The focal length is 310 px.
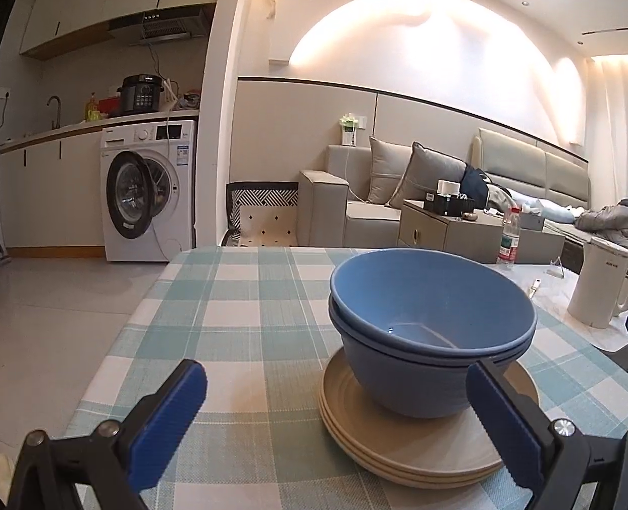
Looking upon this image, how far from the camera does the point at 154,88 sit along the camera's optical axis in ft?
5.031

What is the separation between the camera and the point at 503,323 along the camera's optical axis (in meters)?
0.223

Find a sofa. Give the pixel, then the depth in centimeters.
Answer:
(389, 198), 202.1 centimeters

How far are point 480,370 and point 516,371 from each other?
8.15 inches

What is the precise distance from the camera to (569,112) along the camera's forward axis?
7.447 feet

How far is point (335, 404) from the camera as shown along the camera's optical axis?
9.15 inches

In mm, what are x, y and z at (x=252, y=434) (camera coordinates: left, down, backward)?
(53, 145, -219)

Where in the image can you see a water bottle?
(508, 239)

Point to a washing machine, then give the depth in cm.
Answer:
(149, 191), 136.9 cm

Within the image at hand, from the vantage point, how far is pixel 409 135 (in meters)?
2.227

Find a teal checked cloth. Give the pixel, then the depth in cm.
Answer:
[248, 309], 42.5 cm

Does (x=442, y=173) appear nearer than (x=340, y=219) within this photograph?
No

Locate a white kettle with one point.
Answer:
(601, 284)

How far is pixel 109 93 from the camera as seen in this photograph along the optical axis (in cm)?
178.4

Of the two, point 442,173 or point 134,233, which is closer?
point 134,233

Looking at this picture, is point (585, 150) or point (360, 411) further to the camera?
point (585, 150)

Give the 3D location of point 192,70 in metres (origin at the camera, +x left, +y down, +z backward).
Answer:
(0.915, -1.360, -1.869)

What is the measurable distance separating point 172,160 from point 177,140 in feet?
0.379

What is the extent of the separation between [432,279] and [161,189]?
1677 mm

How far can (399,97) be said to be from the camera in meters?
2.126

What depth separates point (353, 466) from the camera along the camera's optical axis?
7.63 inches

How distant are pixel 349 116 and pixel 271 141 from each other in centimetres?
59.3
